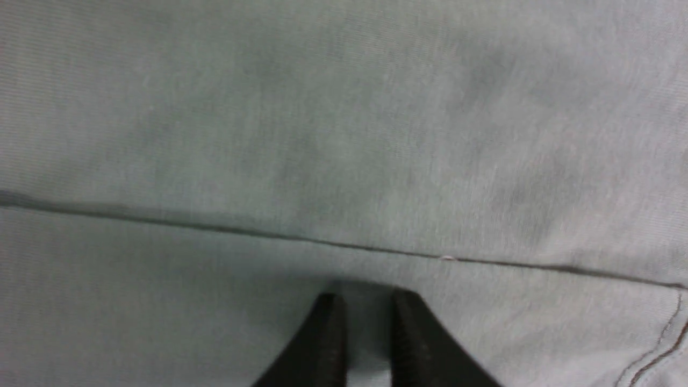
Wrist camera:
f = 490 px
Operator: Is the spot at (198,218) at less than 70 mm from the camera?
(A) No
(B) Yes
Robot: (A) No
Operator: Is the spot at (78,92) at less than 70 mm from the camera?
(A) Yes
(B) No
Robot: (B) No
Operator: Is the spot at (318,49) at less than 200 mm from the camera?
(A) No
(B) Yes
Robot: (B) Yes
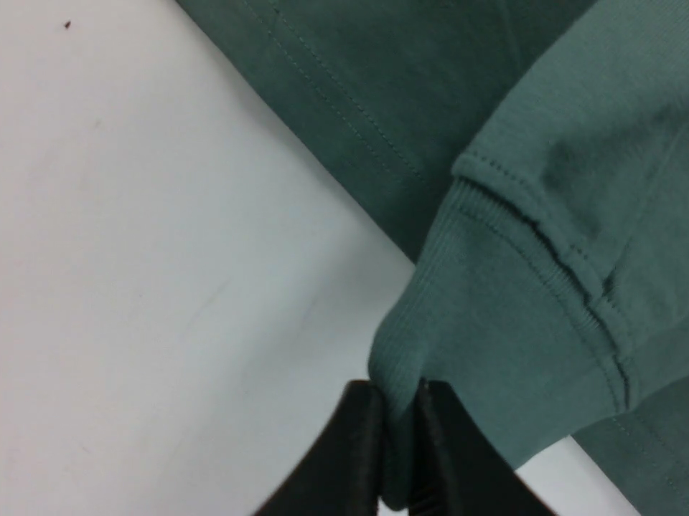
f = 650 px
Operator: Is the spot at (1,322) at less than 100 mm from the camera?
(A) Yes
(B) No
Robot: (B) No
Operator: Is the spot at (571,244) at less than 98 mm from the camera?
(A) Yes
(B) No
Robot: (B) No
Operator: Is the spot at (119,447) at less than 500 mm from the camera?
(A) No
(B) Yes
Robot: (B) Yes
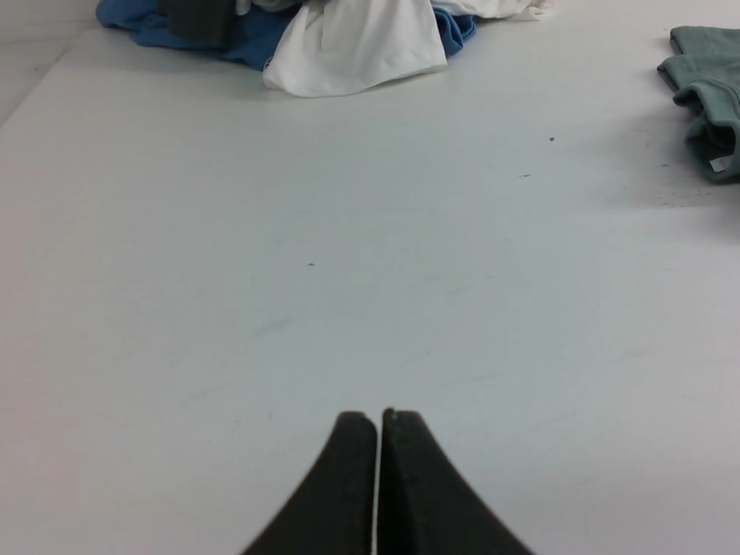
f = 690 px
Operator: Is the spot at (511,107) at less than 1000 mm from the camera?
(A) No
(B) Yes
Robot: (B) Yes
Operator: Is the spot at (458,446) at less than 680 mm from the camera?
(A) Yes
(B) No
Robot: (A) Yes
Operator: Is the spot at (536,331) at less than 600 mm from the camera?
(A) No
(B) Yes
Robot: (B) Yes
